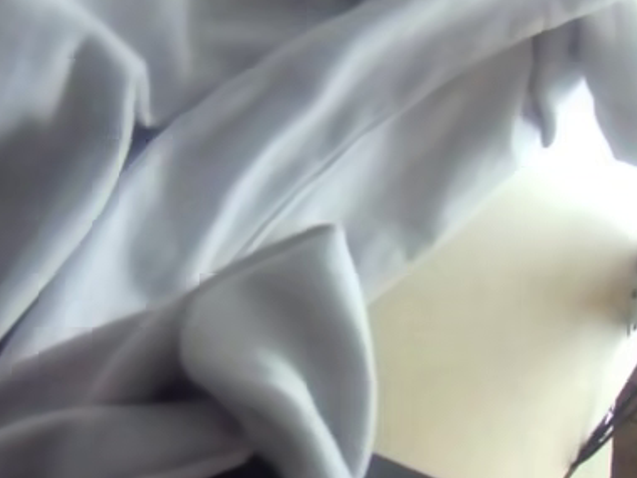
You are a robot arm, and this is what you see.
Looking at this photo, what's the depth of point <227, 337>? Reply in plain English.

The distance from the camera to point <227, 337> is 8.5 cm.

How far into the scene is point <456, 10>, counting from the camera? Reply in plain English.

The camera sees point <456, 10> at a depth of 17.7 cm.

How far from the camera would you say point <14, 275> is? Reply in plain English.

By my estimate, point <14, 275> is 12.1 cm from the camera.

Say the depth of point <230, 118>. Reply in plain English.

From the viewpoint of this photo, point <230, 118> is 15.3 cm away.

